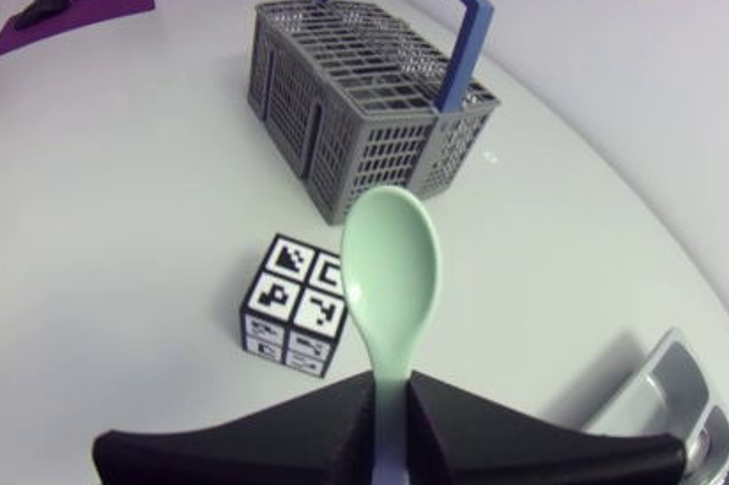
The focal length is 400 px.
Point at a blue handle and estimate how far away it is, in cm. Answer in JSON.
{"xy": [476, 18], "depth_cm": 22.3}
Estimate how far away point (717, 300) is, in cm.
50.3
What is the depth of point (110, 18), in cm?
45.7
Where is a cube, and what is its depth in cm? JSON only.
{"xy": [292, 310], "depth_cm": 22.3}
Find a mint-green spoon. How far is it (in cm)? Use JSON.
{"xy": [390, 246], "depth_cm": 10.3}
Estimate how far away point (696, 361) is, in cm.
31.2
